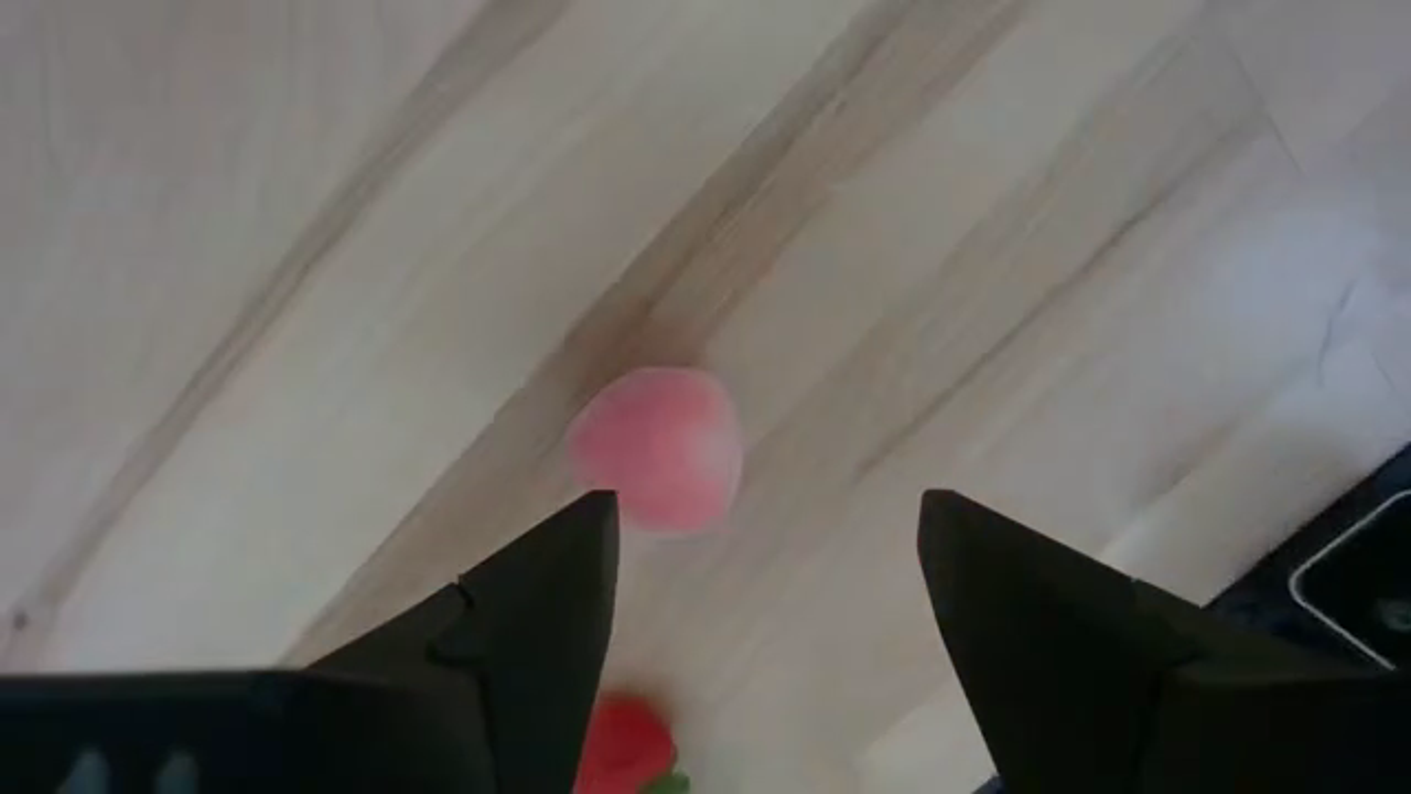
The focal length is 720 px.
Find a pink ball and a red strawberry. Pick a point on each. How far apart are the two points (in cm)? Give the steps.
Pink ball: at (653, 433), depth ≈ 13.8 cm
Red strawberry: at (629, 748), depth ≈ 17.5 cm
Offset across the image ≈ 8.0 cm
Depth offset = 17.5 − 13.8 = 3.7 cm
Total distance = √(offset across the image² + depth offset²) = √(8.0² + 3.7²) = 8.8 cm
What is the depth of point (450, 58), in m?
0.118
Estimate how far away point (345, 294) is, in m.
0.129
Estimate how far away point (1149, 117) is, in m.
0.138
